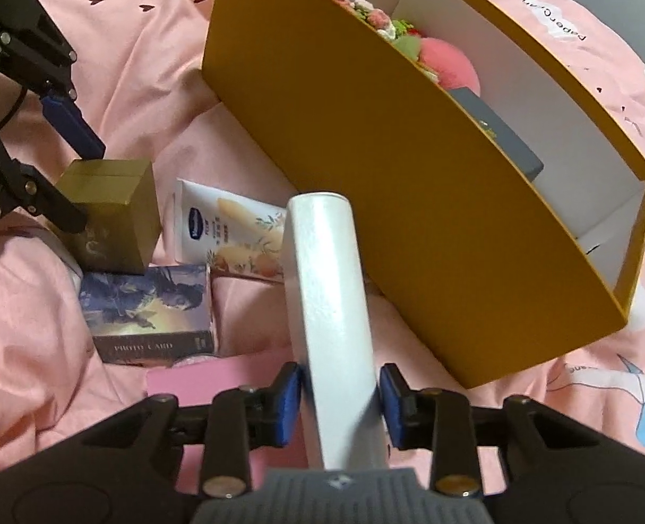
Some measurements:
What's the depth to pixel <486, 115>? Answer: Pixel <486, 115> sits about 0.220 metres away.
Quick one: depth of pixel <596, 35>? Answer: Approximately 0.601 metres.
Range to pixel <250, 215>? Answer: Roughly 0.225 metres.
